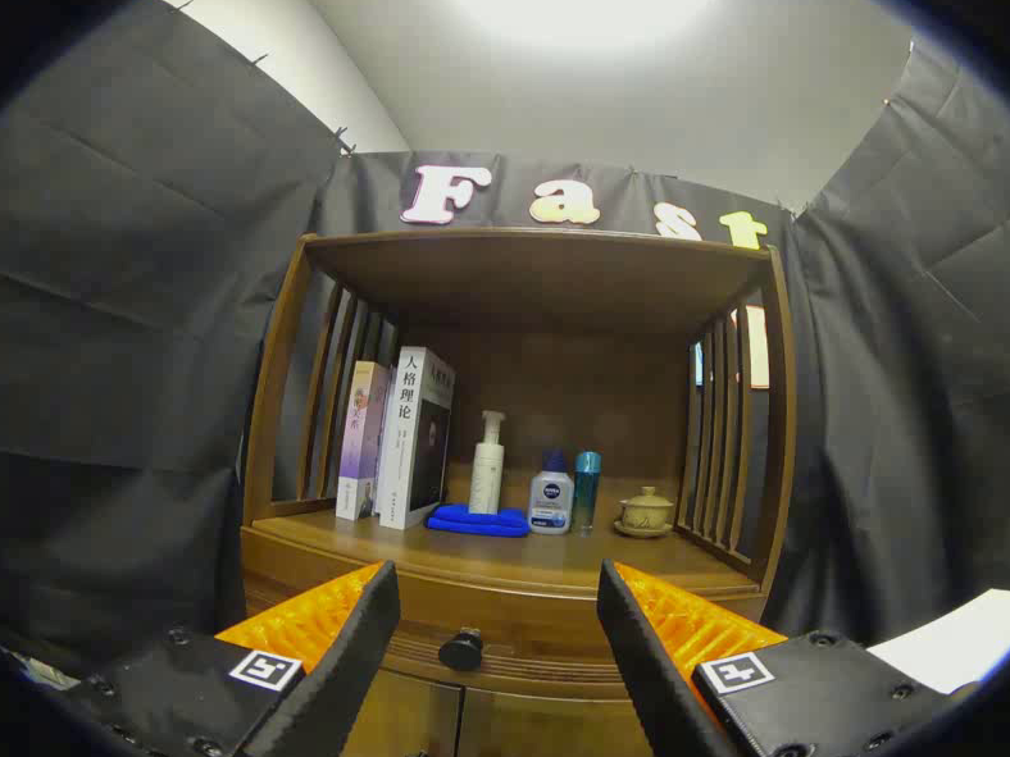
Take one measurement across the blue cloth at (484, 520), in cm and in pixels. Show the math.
Physical size ≈ 13.0 cm
Edge pixels: (430, 516), (527, 524)
Size in pixels = √((527 - 430)² + (524 - 516)²) = 97 px
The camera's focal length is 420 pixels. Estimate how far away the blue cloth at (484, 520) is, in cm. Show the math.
Distance from the camera = focal length × physical size / size in pixels = 420 × 13.0 / 97 = 56.3 cm
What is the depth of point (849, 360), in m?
1.012
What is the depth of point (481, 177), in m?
1.374
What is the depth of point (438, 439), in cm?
62.5
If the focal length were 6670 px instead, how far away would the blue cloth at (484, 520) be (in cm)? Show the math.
Distance from the camera = focal length × physical size / size in pixels = 6670 × 13.0 / 97 = 893.9 cm
